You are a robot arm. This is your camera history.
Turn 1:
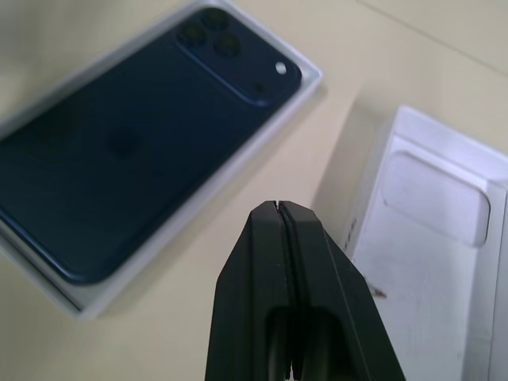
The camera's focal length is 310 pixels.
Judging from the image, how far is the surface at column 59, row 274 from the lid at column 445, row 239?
19.4 centimetres
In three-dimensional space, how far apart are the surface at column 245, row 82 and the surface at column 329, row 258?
14.5 centimetres
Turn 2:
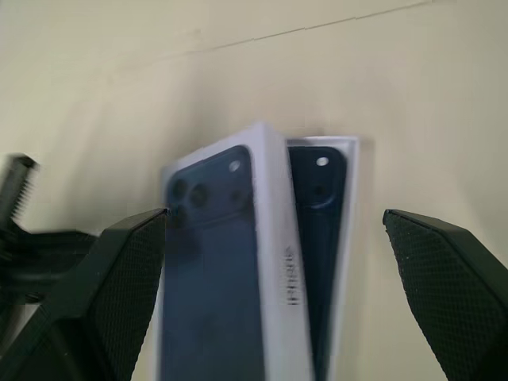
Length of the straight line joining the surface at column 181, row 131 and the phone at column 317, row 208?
15.0 centimetres
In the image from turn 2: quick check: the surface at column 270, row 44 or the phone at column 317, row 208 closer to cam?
the phone at column 317, row 208
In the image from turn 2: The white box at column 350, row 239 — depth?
17.6 centimetres
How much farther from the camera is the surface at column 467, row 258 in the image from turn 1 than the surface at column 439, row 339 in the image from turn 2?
9.8 centimetres
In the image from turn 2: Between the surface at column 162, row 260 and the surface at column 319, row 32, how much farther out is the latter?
15.8 centimetres
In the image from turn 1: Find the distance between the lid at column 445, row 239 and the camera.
17.4 centimetres
